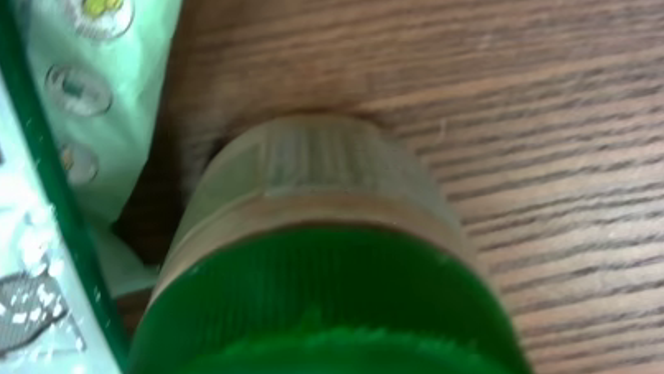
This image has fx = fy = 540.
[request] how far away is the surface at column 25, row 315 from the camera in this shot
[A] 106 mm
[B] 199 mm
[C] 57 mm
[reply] [A]
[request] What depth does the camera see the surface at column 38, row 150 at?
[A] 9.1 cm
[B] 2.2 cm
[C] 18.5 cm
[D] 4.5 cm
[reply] [A]
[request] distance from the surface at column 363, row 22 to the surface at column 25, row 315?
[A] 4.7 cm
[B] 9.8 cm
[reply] [B]
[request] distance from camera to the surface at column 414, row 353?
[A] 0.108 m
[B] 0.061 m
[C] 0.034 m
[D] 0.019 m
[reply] [B]
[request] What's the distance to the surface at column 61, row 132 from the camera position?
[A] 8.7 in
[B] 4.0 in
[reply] [B]
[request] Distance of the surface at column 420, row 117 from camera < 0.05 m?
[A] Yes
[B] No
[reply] [B]
